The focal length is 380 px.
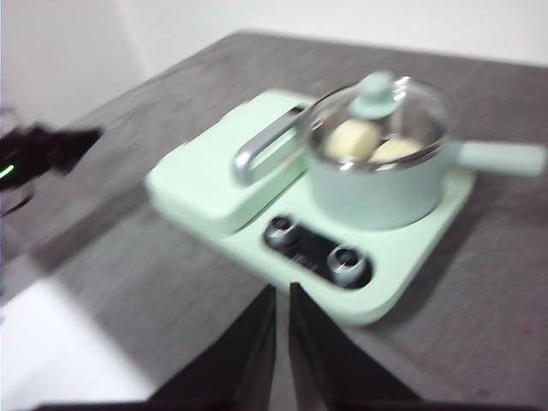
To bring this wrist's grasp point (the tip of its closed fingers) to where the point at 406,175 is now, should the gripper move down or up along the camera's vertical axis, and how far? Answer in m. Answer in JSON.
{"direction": "up", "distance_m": 0.056}

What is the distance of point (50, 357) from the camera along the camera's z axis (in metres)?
0.43

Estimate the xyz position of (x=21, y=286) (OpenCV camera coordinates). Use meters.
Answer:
(-0.350, 0.111, 0.524)

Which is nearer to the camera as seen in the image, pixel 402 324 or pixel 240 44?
pixel 402 324

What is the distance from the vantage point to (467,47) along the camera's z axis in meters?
0.77

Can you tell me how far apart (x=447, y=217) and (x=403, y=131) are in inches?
4.21

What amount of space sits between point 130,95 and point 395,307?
79.8 centimetres

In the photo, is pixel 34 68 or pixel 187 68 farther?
pixel 34 68

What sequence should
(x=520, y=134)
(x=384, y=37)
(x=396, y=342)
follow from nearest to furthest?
1. (x=396, y=342)
2. (x=520, y=134)
3. (x=384, y=37)

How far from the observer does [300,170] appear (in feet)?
1.64

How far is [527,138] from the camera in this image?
0.56 metres

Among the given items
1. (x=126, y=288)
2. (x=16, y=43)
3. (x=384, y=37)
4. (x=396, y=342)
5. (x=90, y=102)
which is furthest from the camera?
(x=90, y=102)

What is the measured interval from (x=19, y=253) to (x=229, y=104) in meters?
0.46

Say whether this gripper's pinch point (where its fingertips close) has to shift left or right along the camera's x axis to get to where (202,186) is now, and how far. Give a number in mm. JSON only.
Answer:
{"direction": "left", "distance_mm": 98}

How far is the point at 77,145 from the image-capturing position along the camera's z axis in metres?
0.51

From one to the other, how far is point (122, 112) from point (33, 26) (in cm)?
72.8

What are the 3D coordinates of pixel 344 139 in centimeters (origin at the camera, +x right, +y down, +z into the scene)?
(7.1, -7.3, 43.0)

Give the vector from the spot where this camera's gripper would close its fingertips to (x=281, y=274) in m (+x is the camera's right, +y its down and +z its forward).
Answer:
(-0.001, 0.043, 0.275)

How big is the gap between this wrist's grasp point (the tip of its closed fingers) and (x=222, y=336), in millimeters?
37

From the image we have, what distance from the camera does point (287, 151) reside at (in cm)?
48.7

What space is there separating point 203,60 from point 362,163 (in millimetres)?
783

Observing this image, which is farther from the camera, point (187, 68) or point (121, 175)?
point (187, 68)

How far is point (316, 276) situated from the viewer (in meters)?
0.38

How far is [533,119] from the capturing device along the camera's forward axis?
23.28 inches

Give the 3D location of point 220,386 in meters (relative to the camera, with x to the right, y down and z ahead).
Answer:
(-0.011, 0.033, 0.070)

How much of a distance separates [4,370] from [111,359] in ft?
0.43

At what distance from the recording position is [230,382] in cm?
7.1
